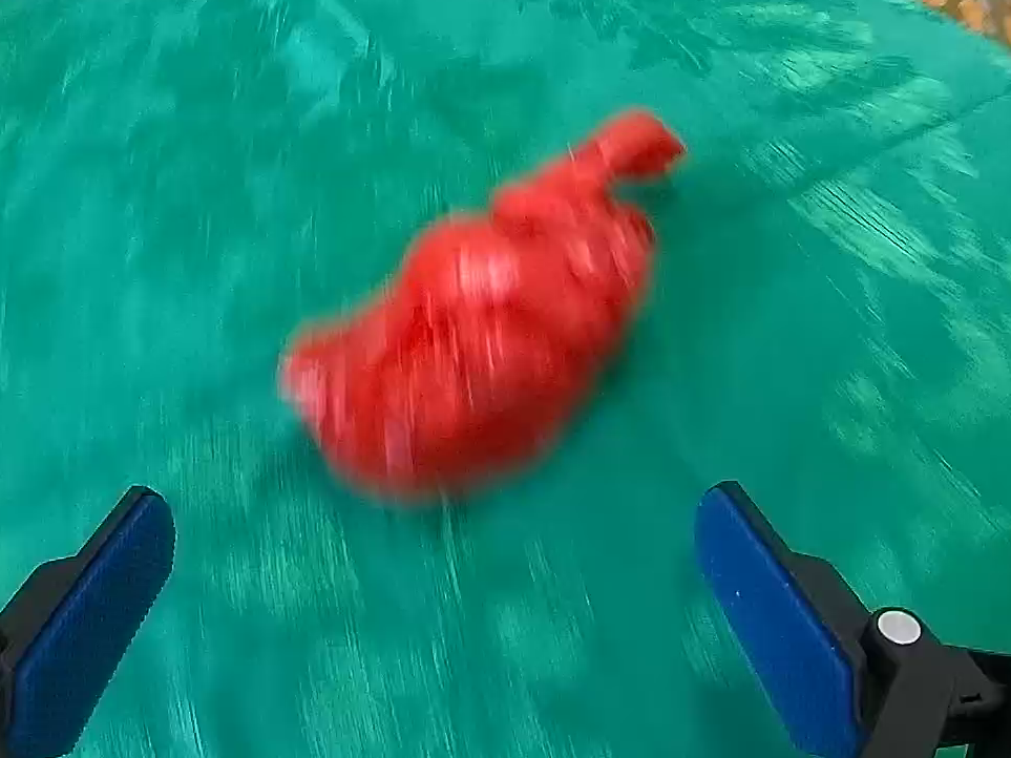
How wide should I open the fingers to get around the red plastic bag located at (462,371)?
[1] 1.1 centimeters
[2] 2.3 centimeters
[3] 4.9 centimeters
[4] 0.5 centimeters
3
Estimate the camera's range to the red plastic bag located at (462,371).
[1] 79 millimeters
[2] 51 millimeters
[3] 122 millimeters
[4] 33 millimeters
3
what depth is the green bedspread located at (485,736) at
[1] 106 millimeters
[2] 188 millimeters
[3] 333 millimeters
1
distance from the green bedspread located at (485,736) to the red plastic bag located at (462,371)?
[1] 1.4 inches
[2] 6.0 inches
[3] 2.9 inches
3
